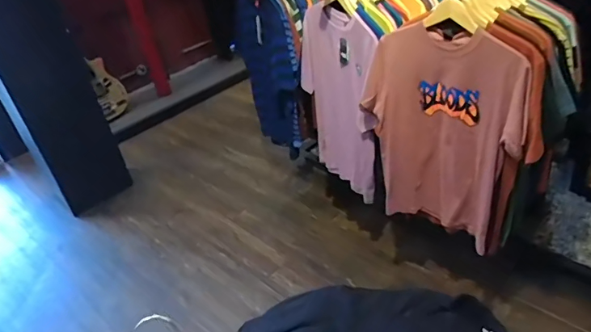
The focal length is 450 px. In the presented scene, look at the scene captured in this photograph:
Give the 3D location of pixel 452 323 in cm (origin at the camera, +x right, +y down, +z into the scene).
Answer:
(34.5, 34.6, 98.4)

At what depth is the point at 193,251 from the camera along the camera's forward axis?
7.107ft

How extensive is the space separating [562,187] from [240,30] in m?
1.682

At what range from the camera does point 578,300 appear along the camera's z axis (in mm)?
1678

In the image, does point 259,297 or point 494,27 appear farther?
point 259,297

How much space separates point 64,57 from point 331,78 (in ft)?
4.649

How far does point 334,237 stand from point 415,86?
41.87 inches

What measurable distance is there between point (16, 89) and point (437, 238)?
2053mm

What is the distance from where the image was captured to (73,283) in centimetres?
220.1

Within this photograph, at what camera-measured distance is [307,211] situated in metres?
2.332

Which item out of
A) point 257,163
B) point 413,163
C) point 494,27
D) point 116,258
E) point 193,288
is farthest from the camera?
point 257,163

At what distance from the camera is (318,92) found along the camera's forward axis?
1862 mm

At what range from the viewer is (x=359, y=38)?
4.893ft

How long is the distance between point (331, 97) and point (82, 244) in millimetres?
1541

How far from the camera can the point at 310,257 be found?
2.128 m

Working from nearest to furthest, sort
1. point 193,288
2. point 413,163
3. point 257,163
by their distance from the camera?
1. point 413,163
2. point 193,288
3. point 257,163

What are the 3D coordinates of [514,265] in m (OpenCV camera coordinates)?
(0.897, 0.407, 1.811)

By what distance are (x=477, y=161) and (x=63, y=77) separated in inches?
78.72

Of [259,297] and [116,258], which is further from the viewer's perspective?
[116,258]

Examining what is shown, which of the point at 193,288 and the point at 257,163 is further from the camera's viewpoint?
the point at 257,163

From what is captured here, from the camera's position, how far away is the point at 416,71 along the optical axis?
51.62 inches

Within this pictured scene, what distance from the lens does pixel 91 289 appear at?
2.134 meters

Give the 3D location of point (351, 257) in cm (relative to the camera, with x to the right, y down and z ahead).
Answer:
(26.4, 42.8, 212.3)
